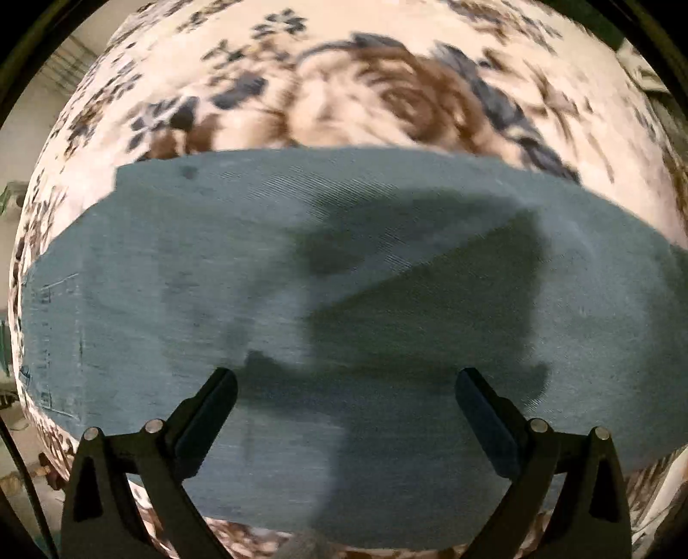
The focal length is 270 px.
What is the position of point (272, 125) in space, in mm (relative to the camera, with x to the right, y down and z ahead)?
(-54, -123, 164)

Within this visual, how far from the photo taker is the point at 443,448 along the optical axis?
0.128m

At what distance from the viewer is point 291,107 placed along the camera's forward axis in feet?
0.535

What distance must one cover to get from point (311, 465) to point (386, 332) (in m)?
0.094

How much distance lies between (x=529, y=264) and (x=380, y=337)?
0.337 ft

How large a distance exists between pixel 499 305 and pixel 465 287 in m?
0.024

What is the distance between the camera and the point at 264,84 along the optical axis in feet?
0.544

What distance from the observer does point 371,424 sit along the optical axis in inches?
5.24

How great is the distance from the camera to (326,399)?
0.447 ft

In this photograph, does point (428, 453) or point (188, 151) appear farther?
point (188, 151)

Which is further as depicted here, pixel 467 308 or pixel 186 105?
pixel 186 105

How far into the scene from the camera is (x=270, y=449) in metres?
0.137

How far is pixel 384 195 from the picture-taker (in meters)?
0.143

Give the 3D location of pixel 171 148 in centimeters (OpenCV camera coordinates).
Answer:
(-15.8, -13.0, 17.6)

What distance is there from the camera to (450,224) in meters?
0.139

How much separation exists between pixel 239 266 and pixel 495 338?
0.504 feet

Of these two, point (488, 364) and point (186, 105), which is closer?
point (488, 364)
